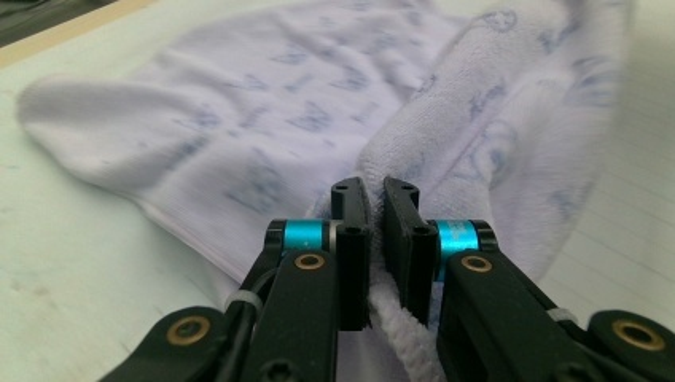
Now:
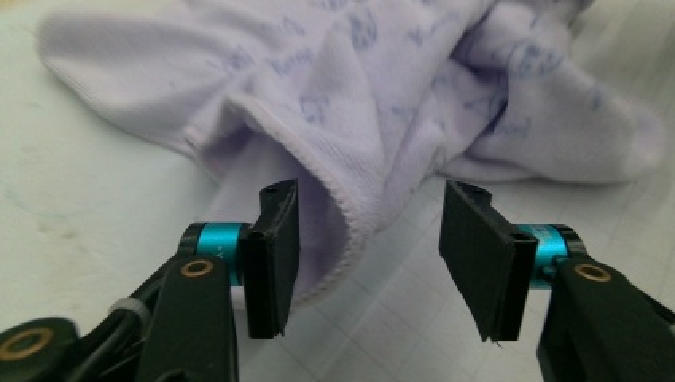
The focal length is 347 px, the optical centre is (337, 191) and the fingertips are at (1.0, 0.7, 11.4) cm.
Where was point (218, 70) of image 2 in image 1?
[186, 128]
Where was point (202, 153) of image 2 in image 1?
[164, 211]
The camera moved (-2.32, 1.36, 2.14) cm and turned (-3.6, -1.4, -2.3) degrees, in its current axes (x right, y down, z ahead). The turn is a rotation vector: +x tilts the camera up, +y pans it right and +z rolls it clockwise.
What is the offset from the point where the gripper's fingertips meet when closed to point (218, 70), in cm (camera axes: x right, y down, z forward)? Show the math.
In image 1: (186, 128)
Lens distortion: small
With the camera's turn undone = (186, 128) rotated by (3.6, 1.4, 2.3) degrees = (197, 100)
Disparity in y = 100 − 70 = 30 px
Pixels from centre = 100 − 191 = -91 px
Depth = (focal length × move down − pixels from centre × move ahead) ÷ disparity = (347 × 1.36 − (-91) × 2.14) ÷ 30 = (471.92 − (-194.74)) ÷ 30 = 666.66 ÷ 30 = 22.2 cm
Right of the camera = (x − centre x) × depth ÷ focal length = (218 − 337) × 22.2 ÷ 347 = -7.6 cm
Down from the camera = (y − centre y) × depth ÷ focal length = (70 − 191) × 22.2 ÷ 347 = -7.7 cm
Offset = (right, down, depth) − fingertips = (-7.6, -7.7, 22.2) − (1.0, 0.7, 11.4) = (-8.6, -8.4, 10.8) cm
Is that point where the fingertips would close? no
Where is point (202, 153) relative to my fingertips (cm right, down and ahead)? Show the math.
In image 1: (164, 211)
Lens distortion: small
With the camera's turn undone = (164, 211) rotated by (3.6, 1.4, 2.3) degrees = (174, 182)
Disparity in y = 182 − 153 = 29 px
Pixels from centre = 182 − 191 = -9 px
Depth = (focal length × move down − pixels from centre × move ahead) ÷ disparity = (347 × 1.36 − (-9) × 2.14) ÷ 29 = (471.92 − (-19.26)) ÷ 29 = 491.18 ÷ 29 = 16.9 cm
Right of the camera = (x − centre x) × depth ÷ focal length = (202 − 337) × 16.9 ÷ 347 = -6.6 cm
Down from the camera = (y − centre y) × depth ÷ focal length = (153 − 191) × 16.9 ÷ 347 = -1.9 cm
Offset = (right, down, depth) − fingertips = (-6.6, -1.9, 16.9) − (1.0, 0.7, 11.4) = (-7.6, -2.6, 5.5) cm
Is that point where the fingertips would close? no
